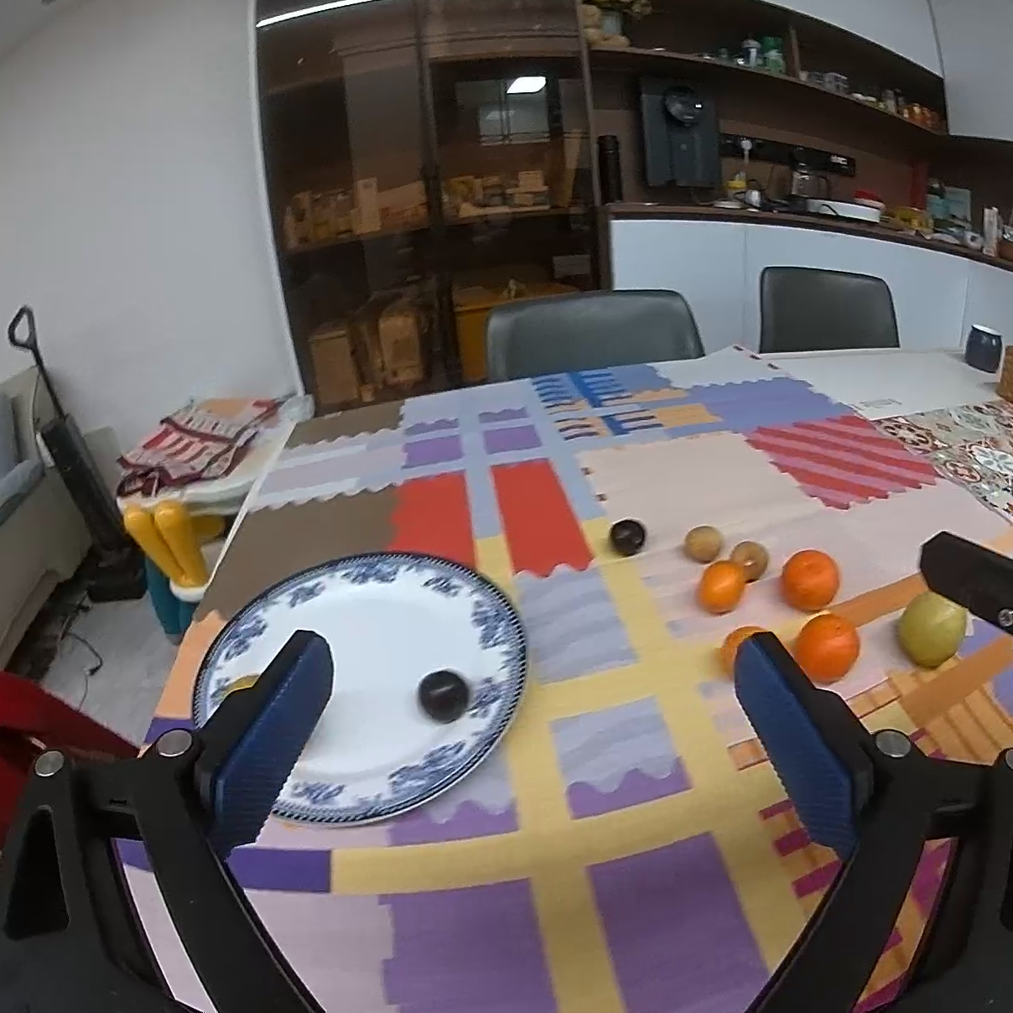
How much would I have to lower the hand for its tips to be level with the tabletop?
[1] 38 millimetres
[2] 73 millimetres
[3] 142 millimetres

[3] 142 millimetres

